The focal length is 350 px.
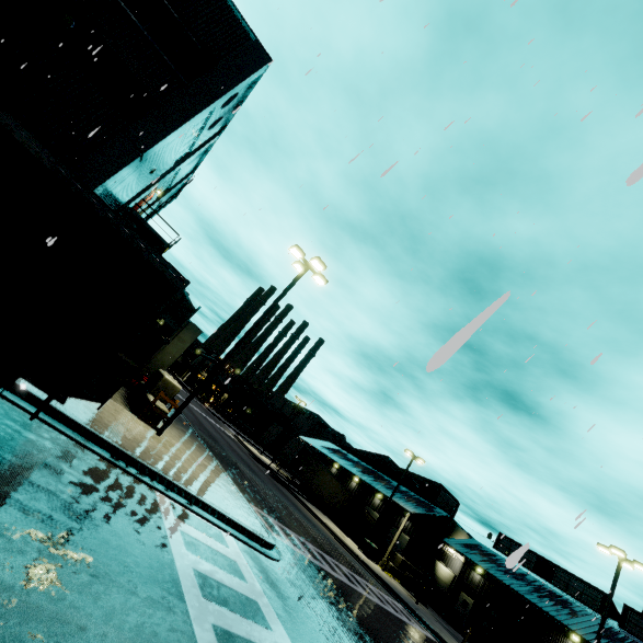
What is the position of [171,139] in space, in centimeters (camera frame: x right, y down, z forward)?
(-617, -751, 1438)

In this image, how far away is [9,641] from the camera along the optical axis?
3.33 meters

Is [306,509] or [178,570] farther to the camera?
[306,509]

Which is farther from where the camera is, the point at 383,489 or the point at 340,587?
the point at 383,489

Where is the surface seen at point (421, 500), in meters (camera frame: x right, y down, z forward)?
(11.58, 20.61, 40.90)

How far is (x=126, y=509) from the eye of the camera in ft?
23.8

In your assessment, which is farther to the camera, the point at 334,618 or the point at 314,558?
the point at 314,558

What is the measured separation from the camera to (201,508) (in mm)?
10414

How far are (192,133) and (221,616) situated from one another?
1962 cm

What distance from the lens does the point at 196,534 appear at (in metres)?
8.77

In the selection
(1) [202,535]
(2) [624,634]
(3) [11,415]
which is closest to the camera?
(3) [11,415]

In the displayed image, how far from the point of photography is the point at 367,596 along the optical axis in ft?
56.6

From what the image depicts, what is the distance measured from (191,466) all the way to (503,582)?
3295 centimetres

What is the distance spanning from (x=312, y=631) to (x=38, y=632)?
23.3ft

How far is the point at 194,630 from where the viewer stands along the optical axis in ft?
17.7

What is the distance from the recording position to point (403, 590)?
91.9 feet

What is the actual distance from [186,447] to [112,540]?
10.7m

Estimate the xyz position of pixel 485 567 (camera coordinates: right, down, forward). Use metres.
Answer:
(15.56, 23.24, 33.46)

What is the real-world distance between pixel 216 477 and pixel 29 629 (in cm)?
1205

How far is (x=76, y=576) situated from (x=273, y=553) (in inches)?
335

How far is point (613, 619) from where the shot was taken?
34.0 meters

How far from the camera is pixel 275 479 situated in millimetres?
38039

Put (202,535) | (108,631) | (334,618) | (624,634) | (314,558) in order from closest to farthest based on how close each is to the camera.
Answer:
(108,631) → (202,535) → (334,618) → (314,558) → (624,634)
